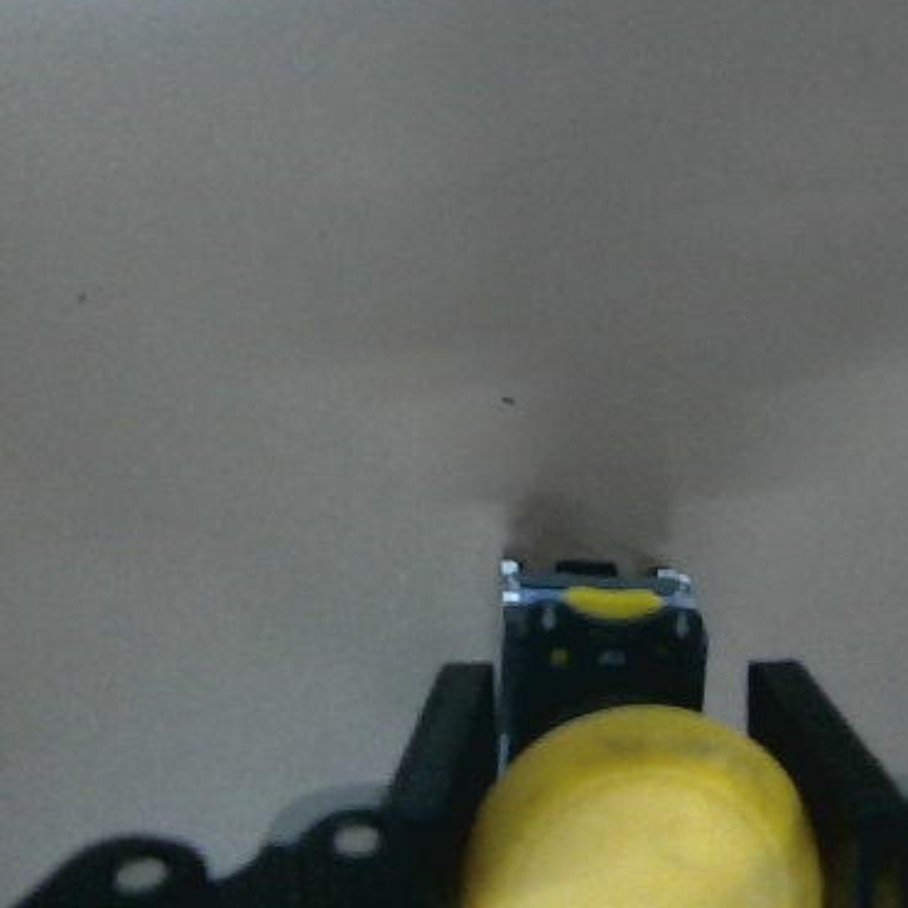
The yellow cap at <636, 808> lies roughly 41 mm from the fingertips.
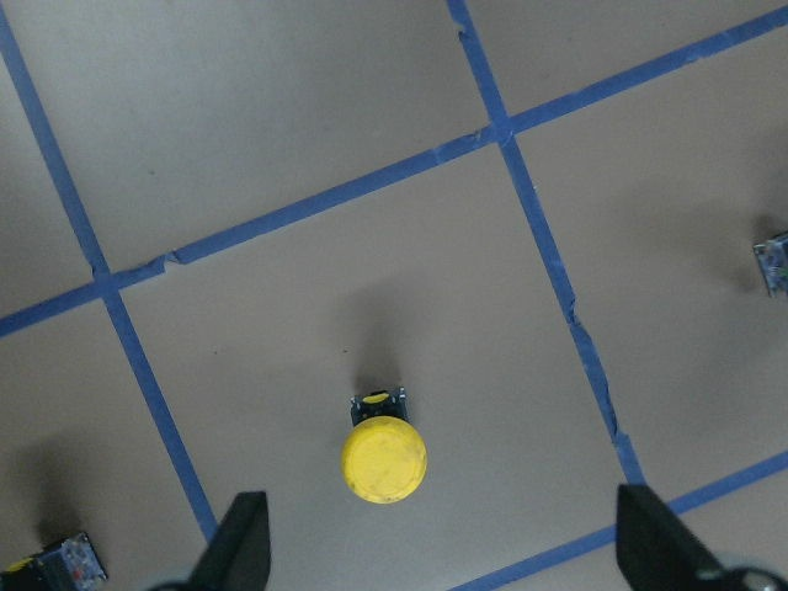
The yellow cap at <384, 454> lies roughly 96 mm from the fingertips.
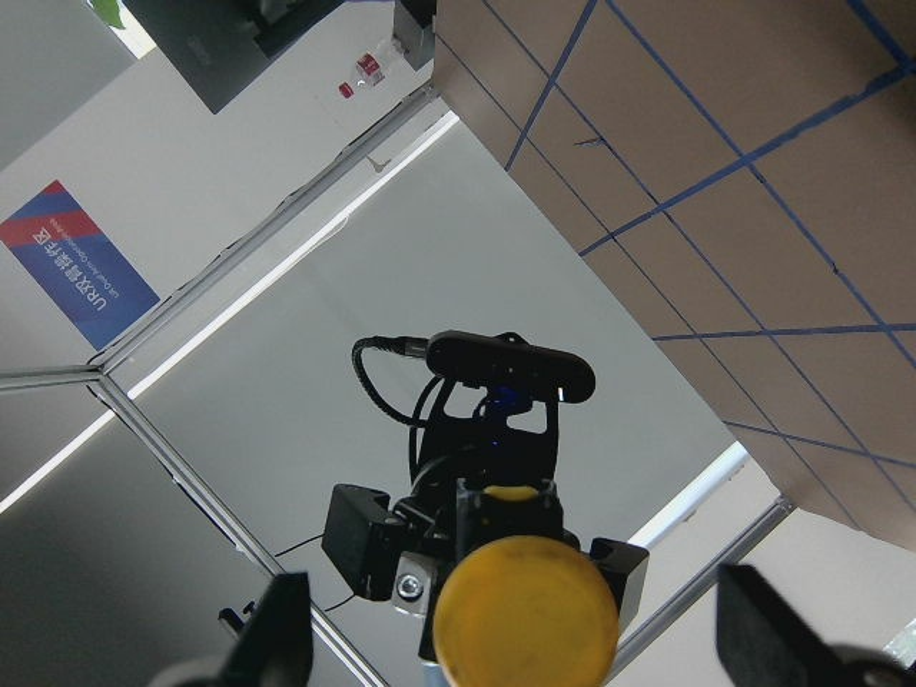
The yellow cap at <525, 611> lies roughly 25 mm from the fingertips.
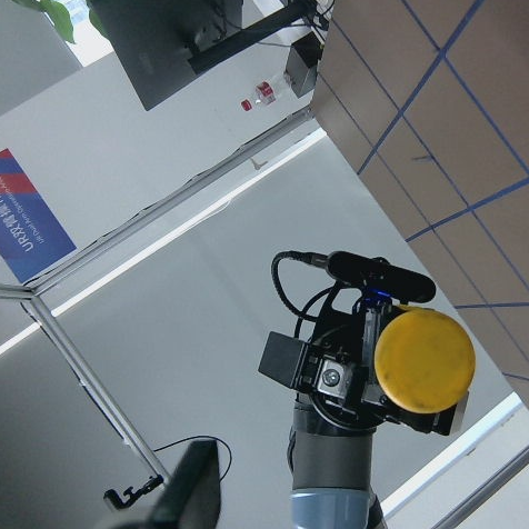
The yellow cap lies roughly 52 mm from the fingertips.
